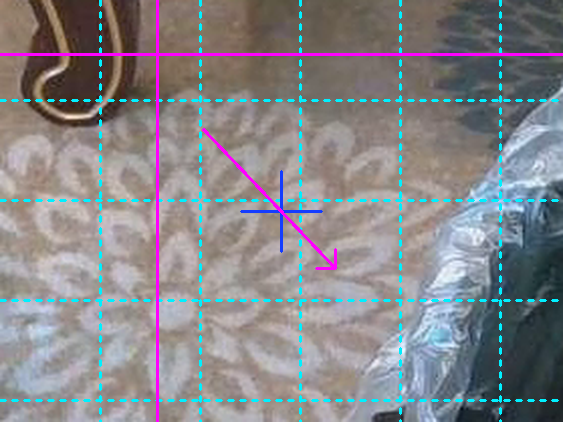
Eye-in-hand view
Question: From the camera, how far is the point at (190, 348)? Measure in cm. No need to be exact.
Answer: 55 cm

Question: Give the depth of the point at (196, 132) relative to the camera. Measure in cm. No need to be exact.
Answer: 69 cm

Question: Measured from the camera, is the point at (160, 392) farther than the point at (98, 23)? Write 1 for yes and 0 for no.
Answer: 0

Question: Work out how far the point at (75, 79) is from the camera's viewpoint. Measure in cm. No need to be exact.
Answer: 66 cm

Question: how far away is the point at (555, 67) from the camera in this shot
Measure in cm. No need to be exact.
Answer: 73 cm

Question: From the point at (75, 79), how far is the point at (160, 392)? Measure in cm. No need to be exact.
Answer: 27 cm

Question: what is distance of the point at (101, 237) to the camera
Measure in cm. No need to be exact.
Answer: 62 cm

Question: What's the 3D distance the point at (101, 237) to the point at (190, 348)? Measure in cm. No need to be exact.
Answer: 12 cm

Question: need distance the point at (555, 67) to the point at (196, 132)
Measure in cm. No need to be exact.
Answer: 34 cm

